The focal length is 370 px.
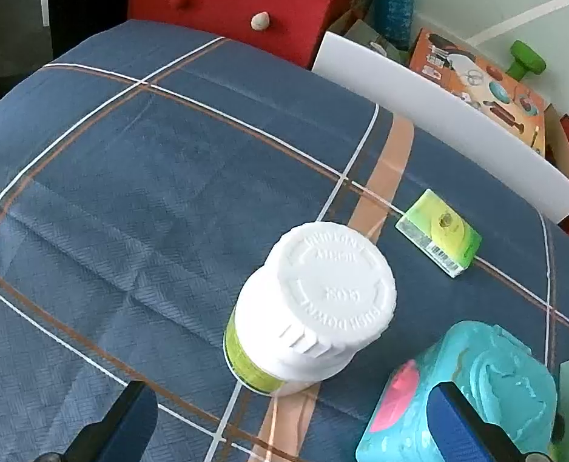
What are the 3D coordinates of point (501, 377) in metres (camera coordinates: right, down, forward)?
(0.099, 0.063, 0.139)

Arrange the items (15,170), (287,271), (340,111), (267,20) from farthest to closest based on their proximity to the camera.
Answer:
(267,20) > (340,111) > (15,170) > (287,271)

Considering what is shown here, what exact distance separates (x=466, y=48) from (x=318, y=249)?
0.681 metres

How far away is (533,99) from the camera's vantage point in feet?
1.585

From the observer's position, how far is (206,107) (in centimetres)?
30.9

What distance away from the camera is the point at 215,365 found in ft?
0.645

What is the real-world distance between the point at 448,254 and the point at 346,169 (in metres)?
0.109

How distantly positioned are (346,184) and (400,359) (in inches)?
5.68

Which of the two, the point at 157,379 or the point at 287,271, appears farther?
the point at 157,379

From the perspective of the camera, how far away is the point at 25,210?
0.683 ft

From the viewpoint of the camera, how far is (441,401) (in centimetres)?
9.6

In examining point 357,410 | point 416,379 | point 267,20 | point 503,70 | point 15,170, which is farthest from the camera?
point 503,70

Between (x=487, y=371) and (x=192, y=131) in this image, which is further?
(x=192, y=131)

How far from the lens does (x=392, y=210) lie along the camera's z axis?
299mm

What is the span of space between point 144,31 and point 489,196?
436 millimetres

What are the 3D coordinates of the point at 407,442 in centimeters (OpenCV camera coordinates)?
(5.2, 8.7, 13.2)

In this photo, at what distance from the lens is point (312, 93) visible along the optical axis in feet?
1.214

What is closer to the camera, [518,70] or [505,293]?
[505,293]

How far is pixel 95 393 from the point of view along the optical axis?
6.61 inches

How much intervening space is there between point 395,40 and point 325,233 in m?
0.585

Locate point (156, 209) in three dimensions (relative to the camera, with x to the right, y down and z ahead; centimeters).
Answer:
(-8.4, -1.6, 23.9)

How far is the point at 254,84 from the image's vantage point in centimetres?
35.1

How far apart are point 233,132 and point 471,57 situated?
1.412 ft
